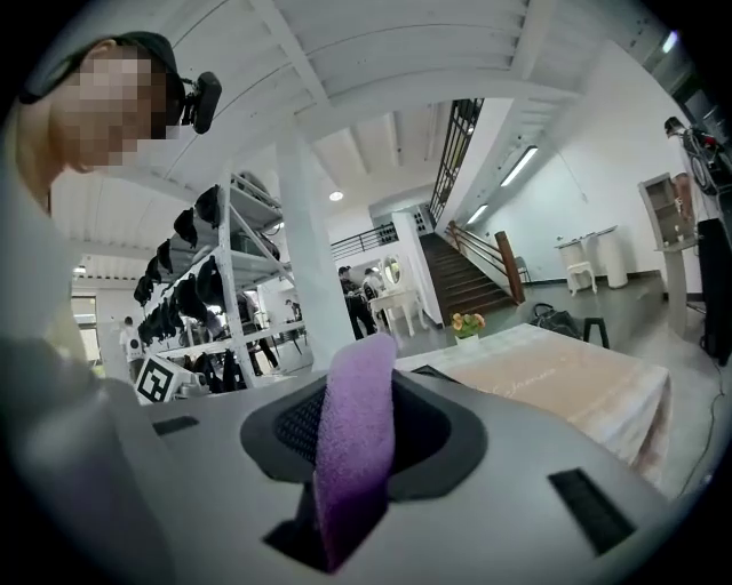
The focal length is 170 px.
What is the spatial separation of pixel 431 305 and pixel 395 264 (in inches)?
43.99

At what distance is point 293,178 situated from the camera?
107.9 centimetres

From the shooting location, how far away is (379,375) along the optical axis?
8.4cm

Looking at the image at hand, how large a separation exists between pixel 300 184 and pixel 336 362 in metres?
1.314

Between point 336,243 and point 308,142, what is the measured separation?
498.9 centimetres

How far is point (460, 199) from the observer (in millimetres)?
3362

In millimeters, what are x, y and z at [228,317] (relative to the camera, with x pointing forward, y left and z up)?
(610, 585, -128)

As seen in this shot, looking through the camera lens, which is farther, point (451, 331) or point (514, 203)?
point (514, 203)

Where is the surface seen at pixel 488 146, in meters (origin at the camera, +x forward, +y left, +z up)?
(1.757, -1.755, 2.019)

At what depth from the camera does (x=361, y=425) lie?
0.066 meters

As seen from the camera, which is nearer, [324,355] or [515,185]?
[324,355]

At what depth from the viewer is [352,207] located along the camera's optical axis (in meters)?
6.105

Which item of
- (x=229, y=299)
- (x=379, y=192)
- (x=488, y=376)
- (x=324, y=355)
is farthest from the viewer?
(x=379, y=192)

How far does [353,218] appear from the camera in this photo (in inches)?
243.10

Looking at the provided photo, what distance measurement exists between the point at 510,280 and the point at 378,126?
5113 mm

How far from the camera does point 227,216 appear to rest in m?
0.651

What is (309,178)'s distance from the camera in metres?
1.149

